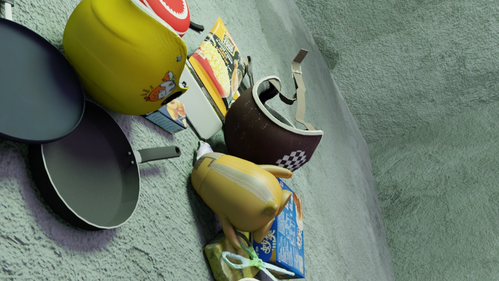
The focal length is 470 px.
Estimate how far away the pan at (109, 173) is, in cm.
77.4
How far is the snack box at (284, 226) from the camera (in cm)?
111.2
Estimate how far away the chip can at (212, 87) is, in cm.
122.8
